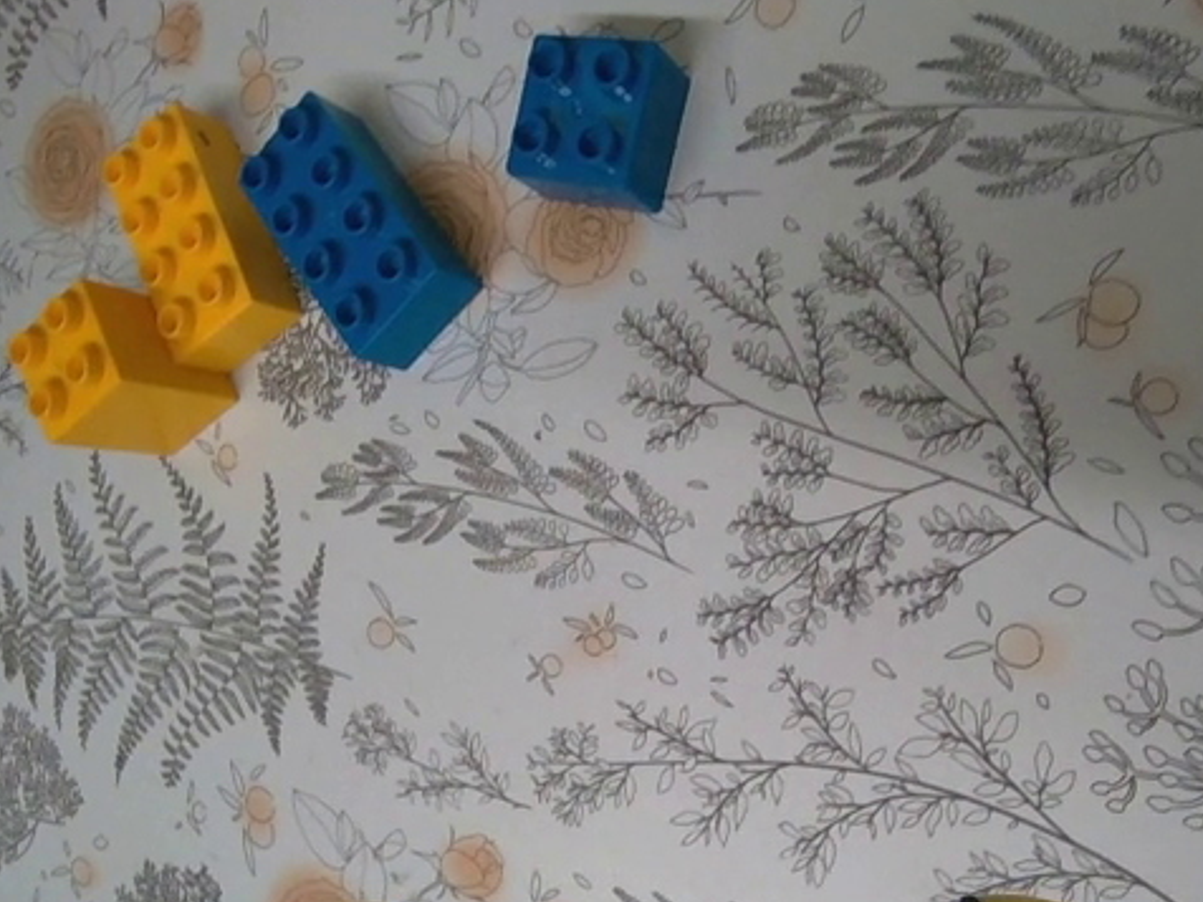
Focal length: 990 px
Which way across the photo must the blue square brick at (597, 117) be dragged so that it reaches the blue oblong brick at (367, 226)? Answer right or left.
Answer: Left
Quick check: is the blue oblong brick at (367, 226) narrow enough for fingers that open to 2.4 centimeters?
Answer: No
